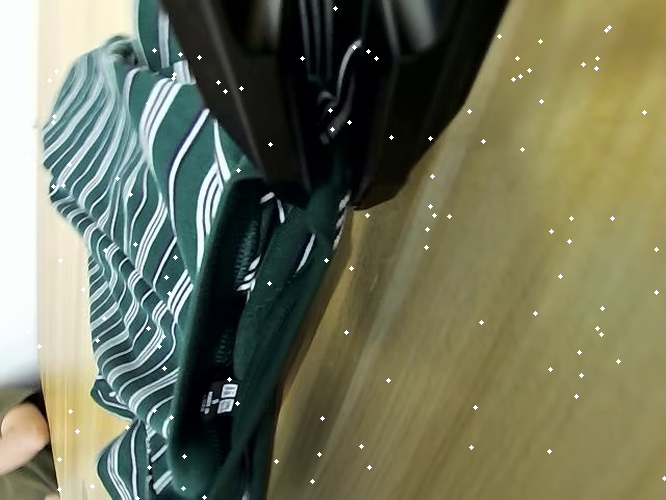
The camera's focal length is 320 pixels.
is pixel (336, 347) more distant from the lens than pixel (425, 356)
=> yes
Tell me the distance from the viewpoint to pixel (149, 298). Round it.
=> 19 centimeters
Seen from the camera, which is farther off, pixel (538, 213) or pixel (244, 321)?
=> pixel (244, 321)
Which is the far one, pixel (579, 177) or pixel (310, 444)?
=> pixel (310, 444)
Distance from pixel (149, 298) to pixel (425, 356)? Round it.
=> 17 centimeters
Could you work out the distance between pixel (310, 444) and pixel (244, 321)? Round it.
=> 6 centimeters
